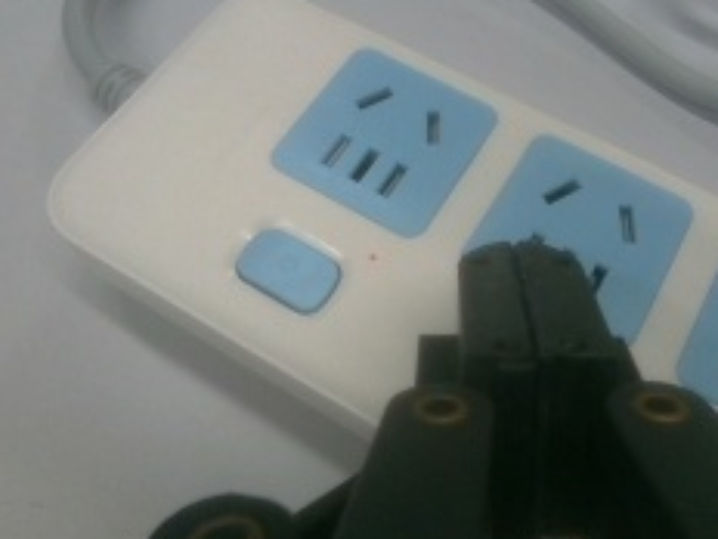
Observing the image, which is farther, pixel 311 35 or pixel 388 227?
pixel 311 35

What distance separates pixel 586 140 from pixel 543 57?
0.056 metres

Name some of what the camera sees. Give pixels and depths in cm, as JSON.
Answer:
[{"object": "power strip", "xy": [184, 116], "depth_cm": 14.0}]

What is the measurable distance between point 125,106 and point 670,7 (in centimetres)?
14.5

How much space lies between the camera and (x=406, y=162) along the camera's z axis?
0.130 meters

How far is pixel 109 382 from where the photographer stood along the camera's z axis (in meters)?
0.149

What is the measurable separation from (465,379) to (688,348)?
2.20 inches

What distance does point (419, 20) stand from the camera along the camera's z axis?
183 millimetres

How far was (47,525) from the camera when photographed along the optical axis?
0.139 metres

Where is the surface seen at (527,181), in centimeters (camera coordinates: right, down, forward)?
(3.3, -1.7, 12.6)

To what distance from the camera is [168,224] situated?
13.0cm

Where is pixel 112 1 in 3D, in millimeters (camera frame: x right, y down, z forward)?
(-66, -73, 193)

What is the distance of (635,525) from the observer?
0.200 ft

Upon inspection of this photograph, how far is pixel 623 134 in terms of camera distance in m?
0.163

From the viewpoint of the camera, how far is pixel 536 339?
0.076 metres

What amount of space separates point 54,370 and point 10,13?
4.07 inches

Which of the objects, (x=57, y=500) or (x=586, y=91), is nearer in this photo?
(x=57, y=500)

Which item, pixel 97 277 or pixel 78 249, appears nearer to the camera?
pixel 78 249
